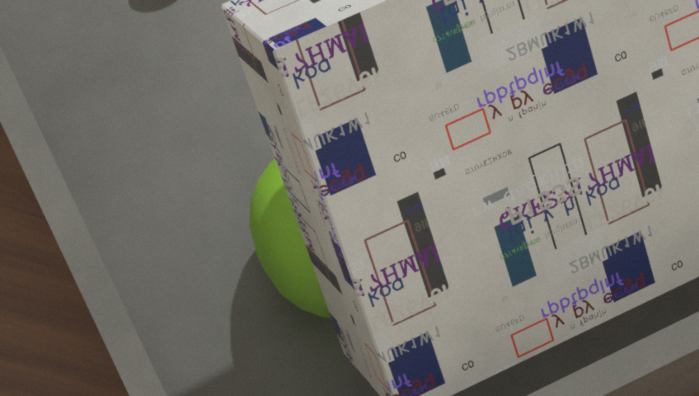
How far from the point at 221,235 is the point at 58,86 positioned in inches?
3.93

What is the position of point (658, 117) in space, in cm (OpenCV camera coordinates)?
(11.7, -3.0, 84.8)

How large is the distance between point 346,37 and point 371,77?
1.9 centimetres

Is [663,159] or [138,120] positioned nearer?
[663,159]

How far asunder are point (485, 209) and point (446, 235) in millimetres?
17

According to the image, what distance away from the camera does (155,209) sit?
38.29 inches

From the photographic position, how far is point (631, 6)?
2.716 ft

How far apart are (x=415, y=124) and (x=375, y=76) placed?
26 mm

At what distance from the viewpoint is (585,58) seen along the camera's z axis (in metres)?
0.83

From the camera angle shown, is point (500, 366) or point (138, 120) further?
point (138, 120)

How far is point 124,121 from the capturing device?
0.98 m

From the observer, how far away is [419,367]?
2.781 ft

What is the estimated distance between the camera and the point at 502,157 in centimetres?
83.0

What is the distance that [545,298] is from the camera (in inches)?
33.74

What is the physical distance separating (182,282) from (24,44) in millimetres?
131

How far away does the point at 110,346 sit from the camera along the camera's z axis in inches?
32.89

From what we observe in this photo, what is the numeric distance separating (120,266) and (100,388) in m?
0.05

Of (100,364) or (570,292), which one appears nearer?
(570,292)

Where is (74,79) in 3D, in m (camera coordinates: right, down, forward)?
(-0.121, -0.052, 0.990)

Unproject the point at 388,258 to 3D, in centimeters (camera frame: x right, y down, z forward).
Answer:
(1.4, 2.2, 82.7)

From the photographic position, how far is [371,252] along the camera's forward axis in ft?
2.70
